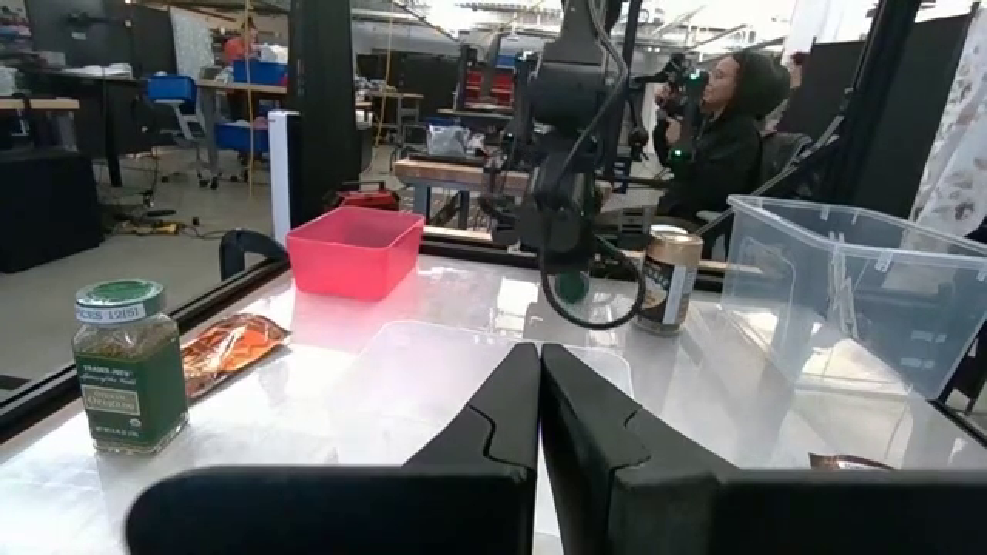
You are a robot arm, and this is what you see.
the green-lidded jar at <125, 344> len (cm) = 11.2
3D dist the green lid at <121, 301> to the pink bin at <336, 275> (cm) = 29.8
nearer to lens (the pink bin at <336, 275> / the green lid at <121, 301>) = green lid
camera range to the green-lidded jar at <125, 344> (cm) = 29.7
